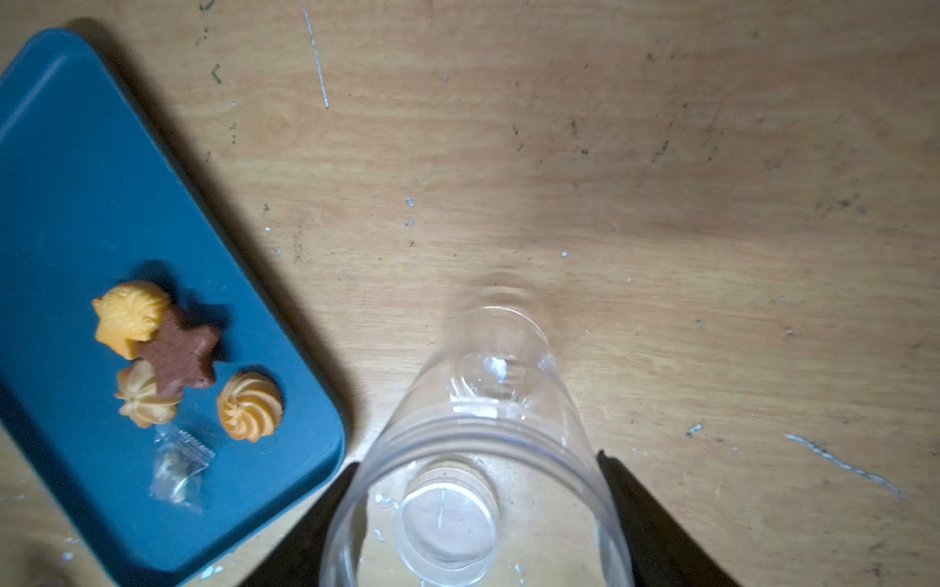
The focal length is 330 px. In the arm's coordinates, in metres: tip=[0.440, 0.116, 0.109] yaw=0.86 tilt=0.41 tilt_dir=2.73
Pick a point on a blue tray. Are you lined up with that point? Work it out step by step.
Blue tray: pixel (103, 216)
Where the gripper would land: (498, 370)
Offset right in the picture ≈ -0.261 m
Offset up in the picture ≈ 0.087 m
Picture right, in the arm's axes = (cos(yaw), sin(yaw)) = (cos(0.86), sin(0.86)) = (0.652, 0.758)
Picture up, in the arm's axes = (-sin(yaw), cos(yaw)) = (-0.758, 0.652)
Move = offset right * picture right + offset up * picture up = -0.261 * (0.652, 0.758) + 0.087 * (-0.758, 0.652) = (-0.236, -0.141) m
Target = tip + move = (0.440, 0.116) + (-0.236, -0.141) = (0.204, -0.025) m
Length of the move = sqrt((-0.236)^2 + (-0.141)^2) = 0.275 m
Lined up (within 0.02 m)? 0.275 >= 0.02, so no
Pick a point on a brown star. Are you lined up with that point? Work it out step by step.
Brown star: pixel (177, 351)
Where the gripper would land: (498, 370)
Offset right in the picture ≈ -0.193 m
Offset up in the picture ≈ 0.009 m
Picture right, in the arm's axes = (cos(yaw), sin(yaw)) = (cos(0.86), sin(0.86)) = (0.652, 0.758)
Picture up, in the arm's axes = (-sin(yaw), cos(yaw)) = (-0.758, 0.652)
Move = offset right * picture right + offset up * picture up = -0.193 * (0.652, 0.758) + 0.009 * (-0.758, 0.652) = (-0.133, -0.140) m
Target = tip + move = (0.440, 0.116) + (-0.133, -0.140) = (0.307, -0.024) m
Length of the move = sqrt((-0.133)^2 + (-0.140)^2) = 0.193 m
Lined up (within 0.02 m)? 0.193 >= 0.02, so no
